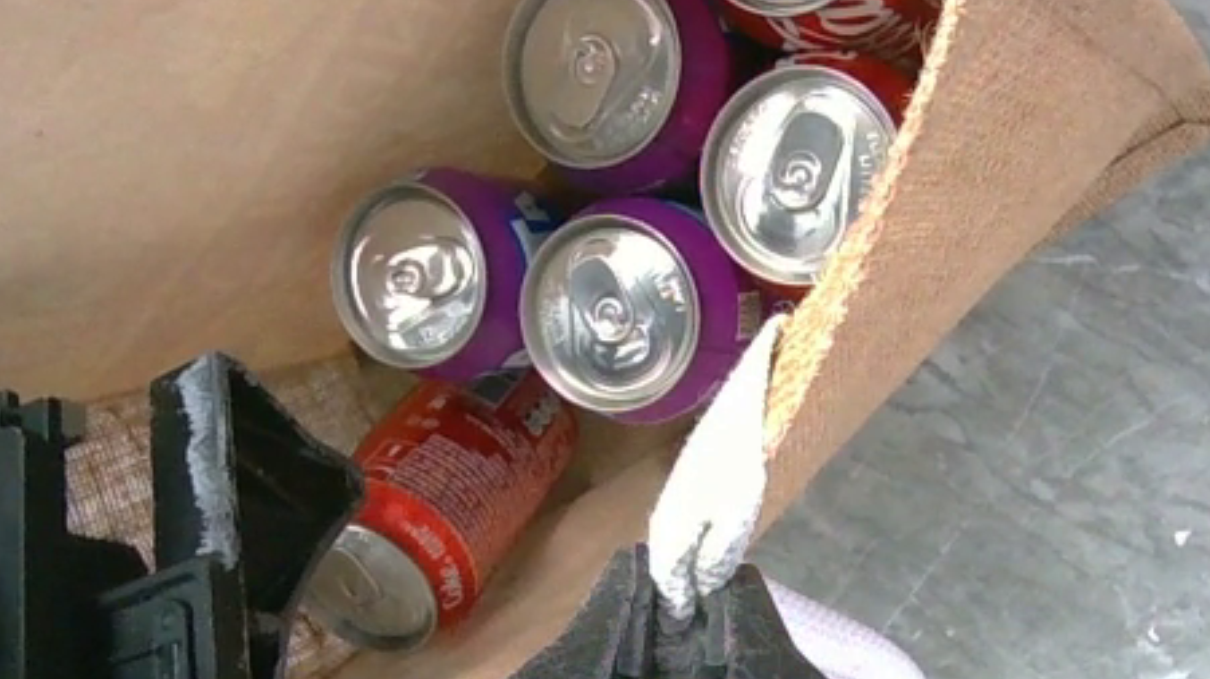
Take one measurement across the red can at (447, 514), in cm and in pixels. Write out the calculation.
Physical size ≈ 6.0 cm
Edge pixels: (355, 451), (505, 554)
Size in the image = √((505 - 355)² + (554 - 451)²) = 182 px
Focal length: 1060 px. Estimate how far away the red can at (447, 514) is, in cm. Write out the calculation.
Distance from the camera = focal length × physical size / size in the image = 1060 × 6.0 / 182 = 34.9 cm
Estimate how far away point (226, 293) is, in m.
0.338
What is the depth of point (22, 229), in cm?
26.3
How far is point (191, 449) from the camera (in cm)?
23.6
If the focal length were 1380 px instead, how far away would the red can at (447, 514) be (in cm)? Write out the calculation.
Distance from the camera = focal length × physical size / size in the image = 1380 × 6.0 / 182 = 45.5 cm
